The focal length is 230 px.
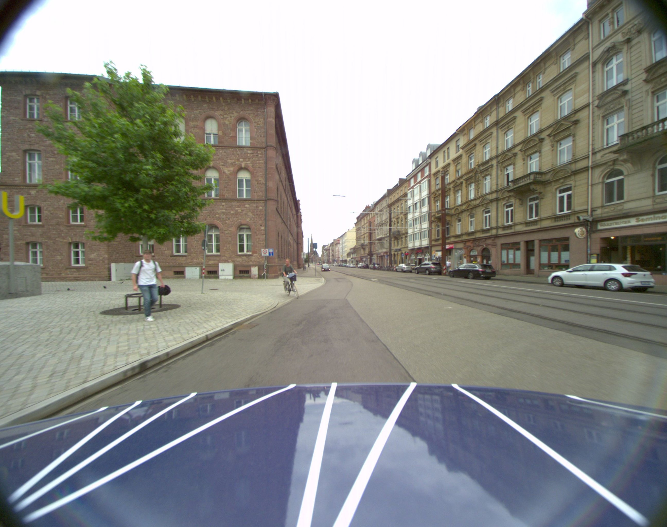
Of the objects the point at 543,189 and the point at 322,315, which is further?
the point at 543,189

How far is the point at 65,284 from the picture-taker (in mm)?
16492

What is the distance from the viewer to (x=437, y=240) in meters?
36.8

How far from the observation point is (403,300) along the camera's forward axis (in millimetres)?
9716

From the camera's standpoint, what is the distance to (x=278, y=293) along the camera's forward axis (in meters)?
13.2

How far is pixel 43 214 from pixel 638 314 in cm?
3219

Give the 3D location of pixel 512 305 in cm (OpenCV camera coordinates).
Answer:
(628, 139, 827)

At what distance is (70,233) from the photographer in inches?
683

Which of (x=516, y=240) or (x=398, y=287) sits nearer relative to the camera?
(x=398, y=287)

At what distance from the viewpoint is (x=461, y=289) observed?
42.7 feet

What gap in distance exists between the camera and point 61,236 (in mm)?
17310

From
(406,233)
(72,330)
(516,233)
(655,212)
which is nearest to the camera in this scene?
(72,330)

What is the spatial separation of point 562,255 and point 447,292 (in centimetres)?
1437

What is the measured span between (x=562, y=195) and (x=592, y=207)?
2.67 metres

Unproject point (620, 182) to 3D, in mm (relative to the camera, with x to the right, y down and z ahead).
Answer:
(20223, -5903, 16612)

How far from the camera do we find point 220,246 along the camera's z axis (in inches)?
954

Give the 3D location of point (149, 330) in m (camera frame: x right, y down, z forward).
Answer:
(-4.52, 1.56, 5.72)

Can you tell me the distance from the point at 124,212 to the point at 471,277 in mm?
23677

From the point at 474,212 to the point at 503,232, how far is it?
535 centimetres

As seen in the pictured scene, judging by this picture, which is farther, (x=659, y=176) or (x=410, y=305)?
(x=659, y=176)

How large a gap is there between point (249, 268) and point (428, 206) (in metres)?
30.6

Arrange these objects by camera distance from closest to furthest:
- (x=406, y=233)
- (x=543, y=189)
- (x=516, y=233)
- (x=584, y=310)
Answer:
(x=584, y=310) < (x=543, y=189) < (x=516, y=233) < (x=406, y=233)

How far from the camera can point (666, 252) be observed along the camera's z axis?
13.2 metres
